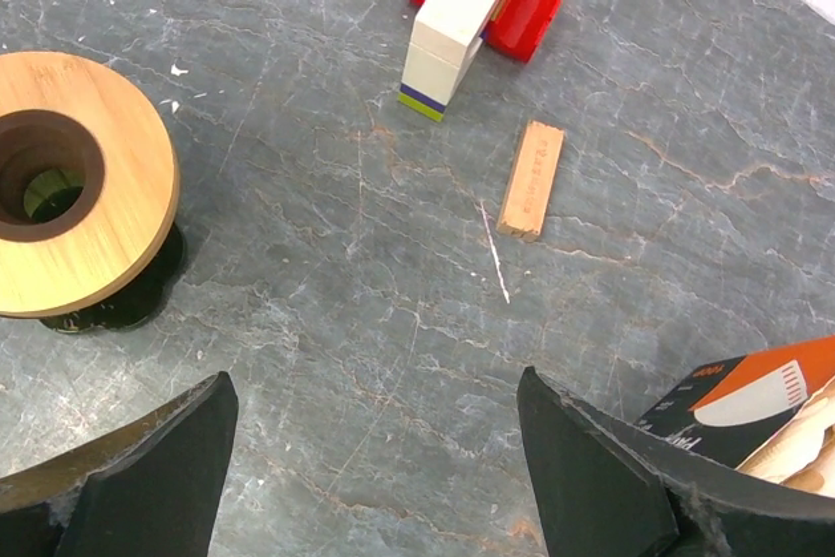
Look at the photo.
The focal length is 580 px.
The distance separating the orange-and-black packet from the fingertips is 0.215 metres.
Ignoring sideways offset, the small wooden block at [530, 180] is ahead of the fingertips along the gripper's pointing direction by 0.212 metres.
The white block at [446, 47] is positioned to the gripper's right.
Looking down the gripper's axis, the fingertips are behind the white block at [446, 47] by 0.226 metres.
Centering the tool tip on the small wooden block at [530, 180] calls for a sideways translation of 0.094 metres right.
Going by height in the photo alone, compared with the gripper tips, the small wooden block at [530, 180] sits higher.
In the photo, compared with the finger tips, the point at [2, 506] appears lower.
